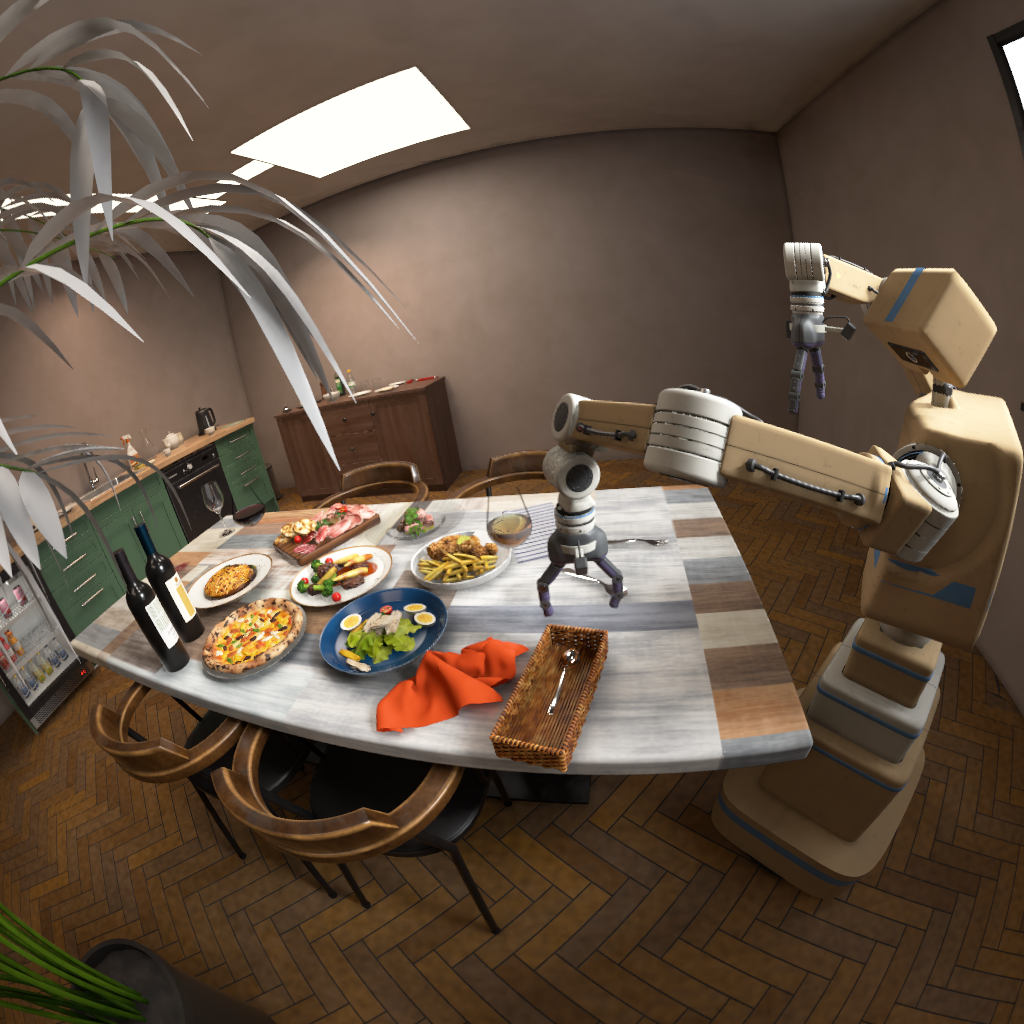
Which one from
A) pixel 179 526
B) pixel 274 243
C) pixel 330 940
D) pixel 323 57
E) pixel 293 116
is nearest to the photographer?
pixel 330 940

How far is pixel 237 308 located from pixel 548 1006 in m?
5.231

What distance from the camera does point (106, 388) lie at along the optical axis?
7.910ft

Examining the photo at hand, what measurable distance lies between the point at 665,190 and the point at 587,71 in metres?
1.272

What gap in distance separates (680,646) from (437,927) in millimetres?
985

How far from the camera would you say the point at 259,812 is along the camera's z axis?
0.466m

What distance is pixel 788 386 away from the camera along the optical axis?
3104 mm

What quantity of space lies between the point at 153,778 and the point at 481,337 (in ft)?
11.383

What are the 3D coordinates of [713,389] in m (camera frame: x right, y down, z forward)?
(1.602, -0.974, 3.261)

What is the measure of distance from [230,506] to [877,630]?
3.948 metres

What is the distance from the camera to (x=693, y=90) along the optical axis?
174.3 cm

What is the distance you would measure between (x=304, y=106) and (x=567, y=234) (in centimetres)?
208.6

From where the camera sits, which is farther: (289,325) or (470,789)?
(470,789)

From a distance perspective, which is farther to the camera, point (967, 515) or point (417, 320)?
point (417, 320)

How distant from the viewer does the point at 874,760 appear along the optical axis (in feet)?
1.952

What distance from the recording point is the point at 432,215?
302.7 centimetres

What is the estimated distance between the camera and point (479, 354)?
3.496 m

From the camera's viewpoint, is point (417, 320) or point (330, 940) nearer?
point (330, 940)

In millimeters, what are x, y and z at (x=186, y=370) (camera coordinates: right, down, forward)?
(-2970, -1291, 3238)

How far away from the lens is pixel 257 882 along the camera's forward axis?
897mm

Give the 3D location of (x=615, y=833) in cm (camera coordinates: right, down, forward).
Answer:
(29.1, 90.3, 102.3)

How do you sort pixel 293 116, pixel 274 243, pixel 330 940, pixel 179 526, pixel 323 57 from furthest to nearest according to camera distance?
pixel 274 243 > pixel 179 526 > pixel 293 116 > pixel 323 57 > pixel 330 940

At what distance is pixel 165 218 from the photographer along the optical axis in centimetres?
18.5
